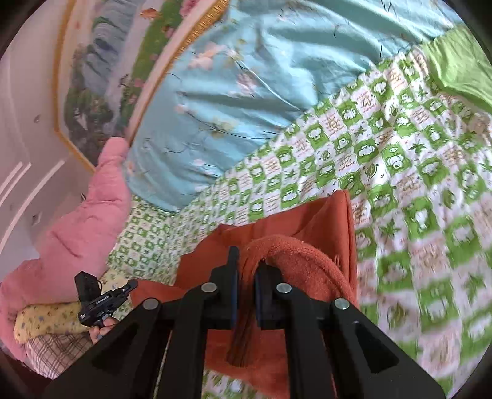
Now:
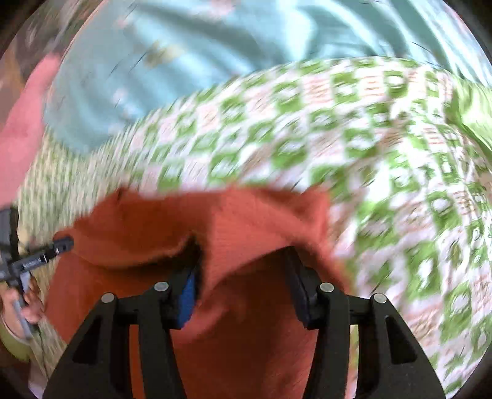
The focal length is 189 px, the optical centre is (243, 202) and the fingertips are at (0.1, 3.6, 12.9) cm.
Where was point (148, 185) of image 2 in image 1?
[241, 219]
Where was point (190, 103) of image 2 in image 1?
[255, 158]
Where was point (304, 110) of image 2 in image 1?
[330, 140]
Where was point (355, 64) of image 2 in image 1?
[349, 90]
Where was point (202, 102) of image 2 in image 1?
[263, 155]
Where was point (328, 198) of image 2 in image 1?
[350, 193]
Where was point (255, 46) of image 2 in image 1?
[284, 104]
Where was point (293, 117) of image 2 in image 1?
[325, 148]
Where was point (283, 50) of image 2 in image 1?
[302, 100]
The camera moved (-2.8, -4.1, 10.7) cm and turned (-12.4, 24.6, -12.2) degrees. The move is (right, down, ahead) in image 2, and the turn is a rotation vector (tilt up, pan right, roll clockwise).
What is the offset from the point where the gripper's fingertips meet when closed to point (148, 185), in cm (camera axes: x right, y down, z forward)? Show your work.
In image 1: (241, 219)
Lens distortion: too large to triangulate
Depth by eye ≈ 25.3 cm
Right of the camera ≈ -14.0 cm
Down from the camera ≈ -2.5 cm
From the fingertips = (right, down, depth) - fingertips = (-14.0, -2.5, 25.3) - (0.1, 3.6, 12.9) = (-14.1, -6.1, 12.4) cm
Between the fingers? no
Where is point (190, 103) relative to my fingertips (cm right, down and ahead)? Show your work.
In image 1: (255, 158)
Lens distortion: too large to triangulate
Depth by eye ≈ 26.3 cm
Right of the camera ≈ -8.5 cm
Down from the camera ≈ -15.8 cm
From the fingertips = (right, down, depth) - fingertips = (-8.5, -15.8, 26.3) - (0.1, 3.6, 12.9) = (-8.6, -19.4, 13.4) cm
Between the fingers? no
